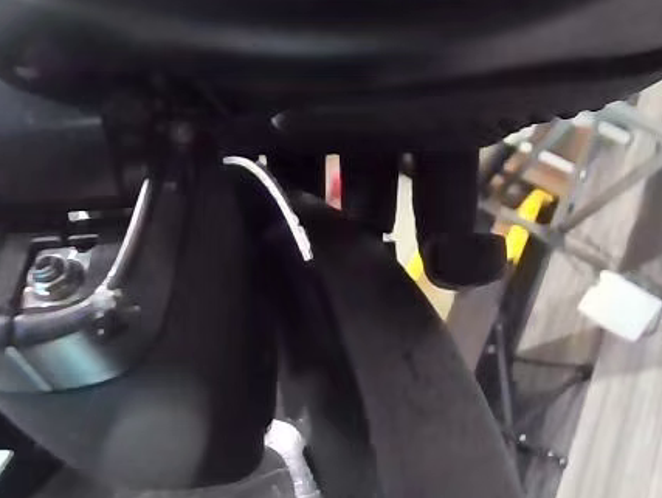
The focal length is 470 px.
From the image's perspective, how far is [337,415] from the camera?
0.252ft

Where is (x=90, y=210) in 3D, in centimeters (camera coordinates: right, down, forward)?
(-3.3, -0.5, 6.2)

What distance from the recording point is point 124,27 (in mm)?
51

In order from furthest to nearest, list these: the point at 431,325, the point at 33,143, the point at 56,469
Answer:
the point at 56,469
the point at 431,325
the point at 33,143

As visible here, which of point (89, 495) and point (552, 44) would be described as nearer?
point (552, 44)

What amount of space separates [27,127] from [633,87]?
0.084 metres

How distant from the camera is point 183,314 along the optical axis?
6.2 centimetres

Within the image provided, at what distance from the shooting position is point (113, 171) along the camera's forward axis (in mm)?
59

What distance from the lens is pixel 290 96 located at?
64mm

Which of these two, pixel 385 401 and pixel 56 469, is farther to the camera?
pixel 56 469

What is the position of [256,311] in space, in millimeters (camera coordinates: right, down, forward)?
(-13, 11, 82)

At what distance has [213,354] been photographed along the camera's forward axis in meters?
0.069

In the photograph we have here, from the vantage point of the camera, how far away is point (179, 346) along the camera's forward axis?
6.3 centimetres

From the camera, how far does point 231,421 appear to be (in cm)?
7.6

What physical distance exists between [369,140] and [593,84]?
32mm

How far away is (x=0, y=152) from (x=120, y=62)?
0.021 m

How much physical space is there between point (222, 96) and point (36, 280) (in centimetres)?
3.4

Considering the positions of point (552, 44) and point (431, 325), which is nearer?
point (552, 44)

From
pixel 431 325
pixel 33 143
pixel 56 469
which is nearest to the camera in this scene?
pixel 33 143

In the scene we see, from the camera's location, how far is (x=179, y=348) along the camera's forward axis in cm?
6.3

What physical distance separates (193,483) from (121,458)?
1.4 centimetres

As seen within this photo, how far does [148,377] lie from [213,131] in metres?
0.036

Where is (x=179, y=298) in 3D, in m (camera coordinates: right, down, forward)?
(-0.020, 0.007, 0.061)
